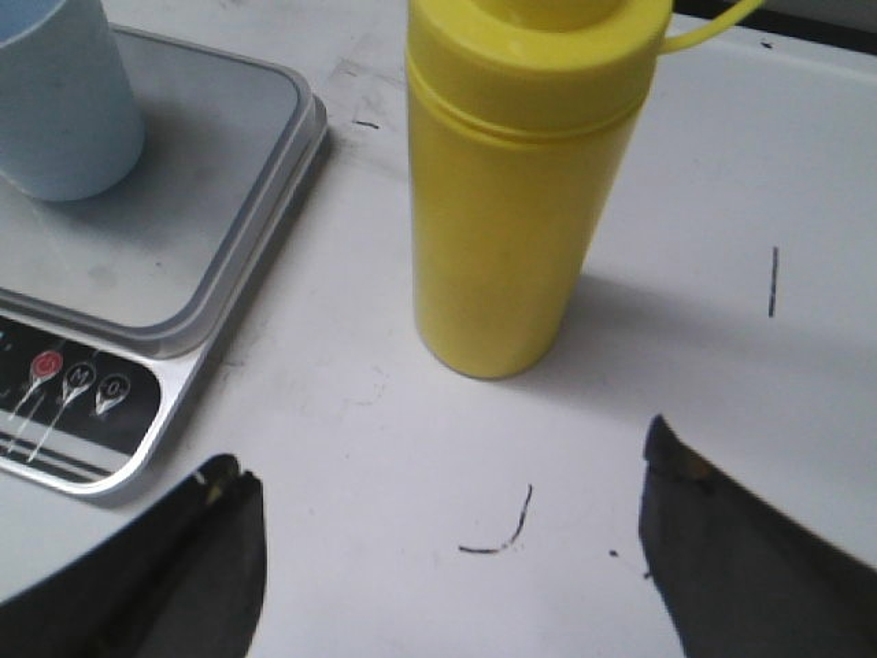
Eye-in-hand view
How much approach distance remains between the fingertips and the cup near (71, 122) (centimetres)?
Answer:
14.8 cm
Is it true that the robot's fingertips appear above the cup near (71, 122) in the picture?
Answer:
no
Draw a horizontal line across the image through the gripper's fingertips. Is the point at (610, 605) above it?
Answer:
no
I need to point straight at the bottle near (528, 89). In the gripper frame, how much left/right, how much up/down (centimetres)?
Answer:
right by 1.7 cm, then up by 6.5 cm
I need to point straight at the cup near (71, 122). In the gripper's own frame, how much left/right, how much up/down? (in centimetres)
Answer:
left by 13.1 cm, then up by 5.0 cm
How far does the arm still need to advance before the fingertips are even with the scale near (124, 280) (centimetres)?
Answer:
15.0 cm
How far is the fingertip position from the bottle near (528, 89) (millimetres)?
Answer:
88 mm
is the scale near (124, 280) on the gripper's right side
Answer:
no
